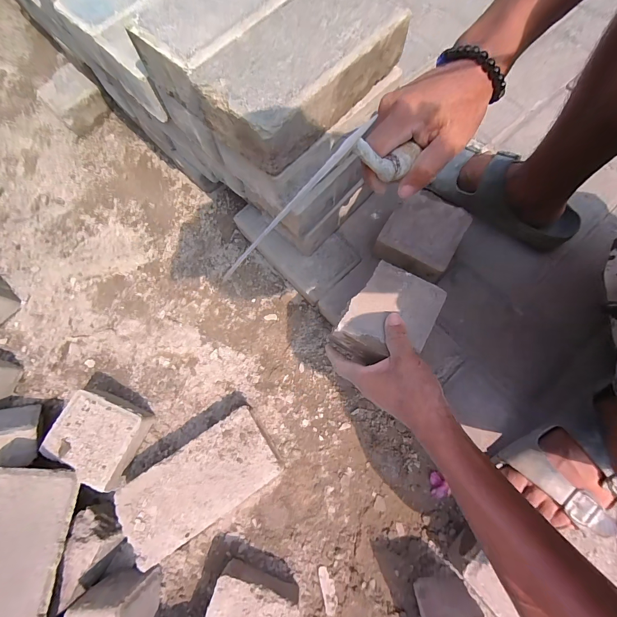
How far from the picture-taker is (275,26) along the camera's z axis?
30.1cm

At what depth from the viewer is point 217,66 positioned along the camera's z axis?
28.8 cm

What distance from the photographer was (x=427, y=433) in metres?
0.293

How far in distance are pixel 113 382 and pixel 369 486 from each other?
1.446 ft

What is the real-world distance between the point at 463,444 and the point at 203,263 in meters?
0.477

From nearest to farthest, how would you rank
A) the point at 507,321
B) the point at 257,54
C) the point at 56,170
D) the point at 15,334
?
the point at 257,54 → the point at 507,321 → the point at 15,334 → the point at 56,170

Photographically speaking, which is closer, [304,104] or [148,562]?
[304,104]

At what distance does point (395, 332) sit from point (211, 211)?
1.429 feet

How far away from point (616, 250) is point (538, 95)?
0.411 metres

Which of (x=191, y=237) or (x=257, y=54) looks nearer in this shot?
(x=257, y=54)

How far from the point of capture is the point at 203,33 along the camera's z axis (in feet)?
0.985

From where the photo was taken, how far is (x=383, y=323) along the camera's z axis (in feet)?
1.132

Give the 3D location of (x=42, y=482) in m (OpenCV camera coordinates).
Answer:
(-0.320, 0.209, 0.379)

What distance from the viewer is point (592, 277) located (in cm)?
47.2

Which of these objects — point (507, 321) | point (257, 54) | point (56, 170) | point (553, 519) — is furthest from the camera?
point (56, 170)

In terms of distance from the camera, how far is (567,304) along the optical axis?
465 mm

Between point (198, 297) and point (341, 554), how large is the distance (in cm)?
45.3

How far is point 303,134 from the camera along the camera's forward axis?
30.8 centimetres

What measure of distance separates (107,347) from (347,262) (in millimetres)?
426

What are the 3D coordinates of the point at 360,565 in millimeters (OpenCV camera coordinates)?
(73, 357, 437)

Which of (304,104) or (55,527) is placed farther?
(55,527)

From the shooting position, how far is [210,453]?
1.406ft

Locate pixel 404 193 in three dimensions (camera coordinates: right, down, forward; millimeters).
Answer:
(85, -103, 281)
